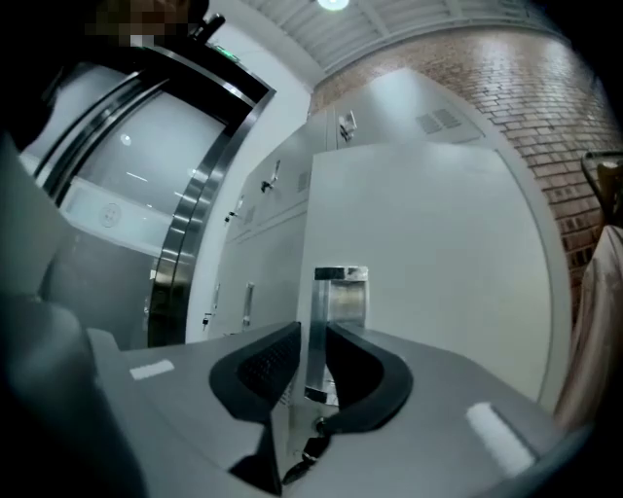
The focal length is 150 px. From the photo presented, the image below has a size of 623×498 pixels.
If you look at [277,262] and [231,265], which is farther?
[231,265]

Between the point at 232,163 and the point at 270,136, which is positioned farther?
the point at 270,136

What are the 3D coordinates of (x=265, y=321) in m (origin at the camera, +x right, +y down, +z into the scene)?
(-0.099, 0.154, 0.281)

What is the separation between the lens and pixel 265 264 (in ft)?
1.105

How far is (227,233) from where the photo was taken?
24.10 inches

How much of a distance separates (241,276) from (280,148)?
496 millimetres

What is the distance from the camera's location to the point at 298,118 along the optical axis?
1381 millimetres

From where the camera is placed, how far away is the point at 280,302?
0.269 metres

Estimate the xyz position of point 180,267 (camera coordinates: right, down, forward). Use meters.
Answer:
(-0.555, 0.084, 0.493)

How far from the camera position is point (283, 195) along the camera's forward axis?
373 millimetres

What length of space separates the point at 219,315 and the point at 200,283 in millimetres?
209

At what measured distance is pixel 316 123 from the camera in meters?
0.395

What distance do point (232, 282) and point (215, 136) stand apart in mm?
1128

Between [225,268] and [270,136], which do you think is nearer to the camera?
[225,268]

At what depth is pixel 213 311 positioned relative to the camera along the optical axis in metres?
0.502

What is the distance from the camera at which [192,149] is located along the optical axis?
703mm

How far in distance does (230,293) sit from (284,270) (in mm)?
275

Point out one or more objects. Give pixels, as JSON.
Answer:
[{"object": "door panel", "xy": [438, 242]}, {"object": "upright metal door handle", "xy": [338, 292]}]
